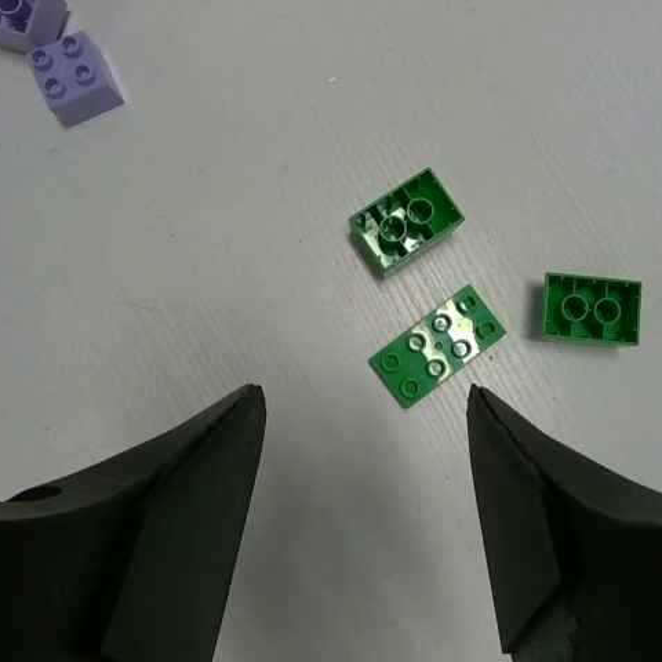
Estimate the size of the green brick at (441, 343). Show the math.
Physical size ≈ 6.3 cm
Opposite edges: (386, 386), (487, 309)
Size in pixels = sqrt((487 - 386)^2 + (386 - 309)^2) = 127 px
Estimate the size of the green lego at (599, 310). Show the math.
Physical size ≈ 4.4 cm
Opposite edges: (545, 305), (638, 314)
Size in pixels = sqrt((638 - 545)^2 + (314 - 305)^2) = 93 px
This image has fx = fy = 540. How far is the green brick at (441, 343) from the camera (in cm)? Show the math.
Depth = focal length * physical size / size in pixels = 540 * 6.3 / 127 = 26.8 cm
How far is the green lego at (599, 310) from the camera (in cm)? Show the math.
Depth = focal length * physical size / size in pixels = 540 * 4.4 / 93 = 25.5 cm
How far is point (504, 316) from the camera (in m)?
0.28
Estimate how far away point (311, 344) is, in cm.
27.7
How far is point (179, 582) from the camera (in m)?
0.09
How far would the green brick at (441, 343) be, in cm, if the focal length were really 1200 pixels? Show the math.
Depth = focal length * physical size / size in pixels = 1200 * 6.3 / 127 = 59.5 cm
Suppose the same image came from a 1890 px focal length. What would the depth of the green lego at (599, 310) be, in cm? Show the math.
Depth = focal length * physical size / size in pixels = 1890 * 4.4 / 93 = 89.4 cm
